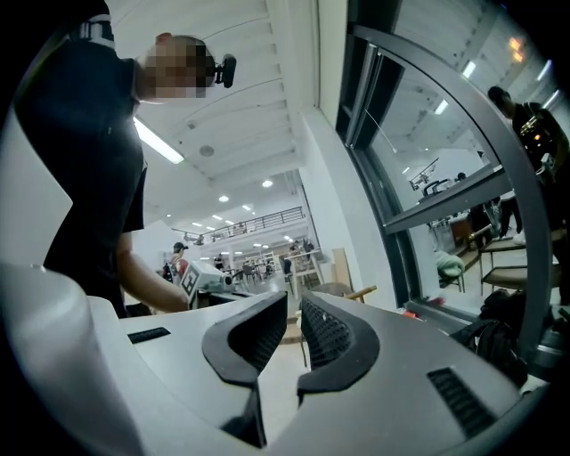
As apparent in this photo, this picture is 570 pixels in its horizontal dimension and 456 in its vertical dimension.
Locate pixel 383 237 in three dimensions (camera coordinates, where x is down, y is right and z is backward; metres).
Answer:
(0.081, 0.722, -0.913)

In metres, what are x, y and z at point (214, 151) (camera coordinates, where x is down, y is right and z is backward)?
(-1.013, -1.016, -1.540)

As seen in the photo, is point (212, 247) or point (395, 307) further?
point (212, 247)

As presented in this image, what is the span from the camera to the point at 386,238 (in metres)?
0.907

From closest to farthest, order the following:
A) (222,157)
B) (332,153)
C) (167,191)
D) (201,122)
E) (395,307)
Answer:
(395,307) → (332,153) → (201,122) → (222,157) → (167,191)

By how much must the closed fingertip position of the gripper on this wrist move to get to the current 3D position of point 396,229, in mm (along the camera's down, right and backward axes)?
(-36, 741, -674)

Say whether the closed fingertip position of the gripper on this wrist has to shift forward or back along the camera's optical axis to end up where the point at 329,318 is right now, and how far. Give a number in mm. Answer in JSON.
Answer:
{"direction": "back", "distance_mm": 37}

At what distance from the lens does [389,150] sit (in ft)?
2.686

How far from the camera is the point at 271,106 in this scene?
144.9 centimetres

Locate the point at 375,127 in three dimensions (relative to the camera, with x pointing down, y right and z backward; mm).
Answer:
(-783, 677, -812)

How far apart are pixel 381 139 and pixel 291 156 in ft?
6.075

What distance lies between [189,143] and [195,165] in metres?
0.533

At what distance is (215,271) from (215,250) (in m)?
4.966

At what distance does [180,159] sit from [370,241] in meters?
2.448

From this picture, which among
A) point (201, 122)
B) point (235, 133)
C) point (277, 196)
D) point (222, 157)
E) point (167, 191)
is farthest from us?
point (277, 196)

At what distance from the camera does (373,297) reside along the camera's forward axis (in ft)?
2.809

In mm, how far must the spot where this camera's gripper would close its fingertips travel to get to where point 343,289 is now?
1327

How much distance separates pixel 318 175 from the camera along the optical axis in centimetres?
152.6

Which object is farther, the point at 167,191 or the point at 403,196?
the point at 167,191

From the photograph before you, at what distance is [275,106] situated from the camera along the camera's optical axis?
4.803ft

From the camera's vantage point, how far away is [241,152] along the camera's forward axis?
2.157 metres

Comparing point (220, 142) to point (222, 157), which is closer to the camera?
point (220, 142)

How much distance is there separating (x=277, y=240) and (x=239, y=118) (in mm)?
3425

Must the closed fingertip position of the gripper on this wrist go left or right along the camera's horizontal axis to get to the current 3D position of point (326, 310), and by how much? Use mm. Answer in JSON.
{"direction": "right", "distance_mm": 30}

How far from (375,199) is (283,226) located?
347.3 cm

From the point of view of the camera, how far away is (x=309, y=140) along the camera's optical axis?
1.400 metres

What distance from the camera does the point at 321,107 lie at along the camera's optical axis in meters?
1.196
